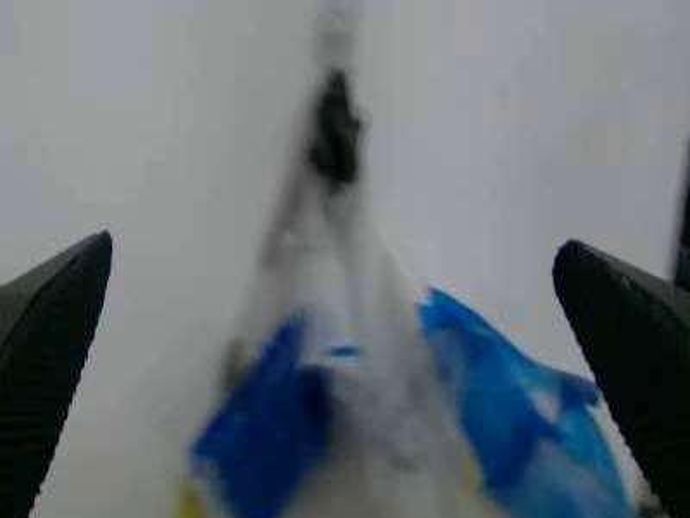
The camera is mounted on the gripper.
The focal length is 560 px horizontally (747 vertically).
**Tell me the distance from the viewpoint to the spot at (x=559, y=38). Report lengths in cm. Just the number.**
56.6

**Say the depth of the bag located at (x=378, y=439). Report lengths in cm. Just the number.**
34.6

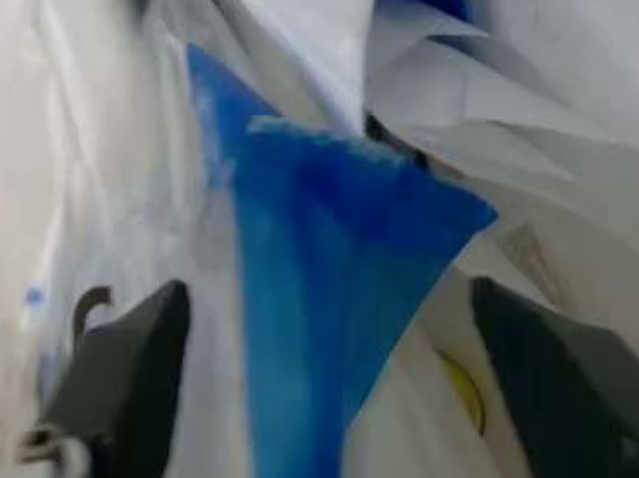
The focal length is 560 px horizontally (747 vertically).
**Tell me the distance from the viewpoint to the spot at (x=569, y=66). Report lengths in cm. Just the number.**
18.7

**Say the depth of the spot at (x=464, y=391). Report lengths in cm. Just the number.**
24.2

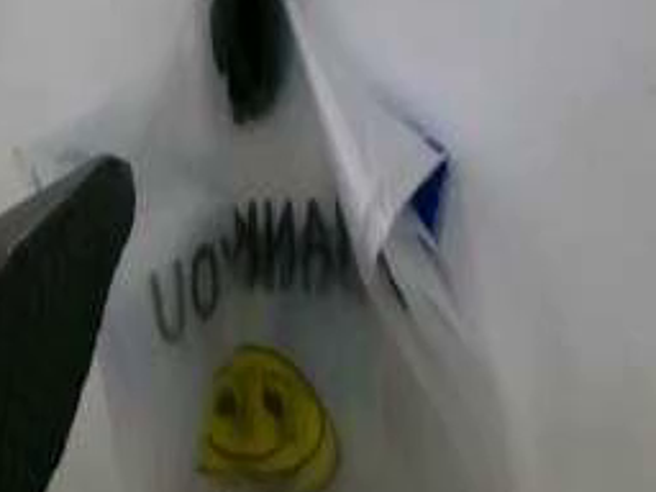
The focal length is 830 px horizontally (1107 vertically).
**Tell me the distance from the viewpoint to the bag located at (x=298, y=395). Report lengths in cm. Just the number.**
49.3

**Say the depth of the spot at (x=582, y=19). Report lengths in cm. Just the number.**
40.2

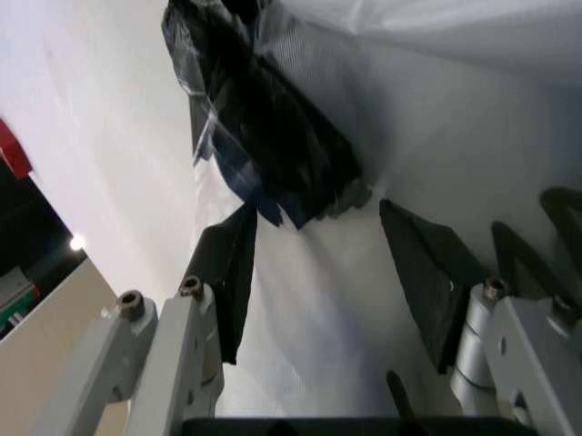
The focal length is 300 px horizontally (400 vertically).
**Tell me the distance from the viewpoint to the spot at (x=426, y=225). Report lengths in cm. Just the number.**
11.0

**Say the depth of the spot at (x=148, y=126). Report lengths in cm. Just the number.**
25.9

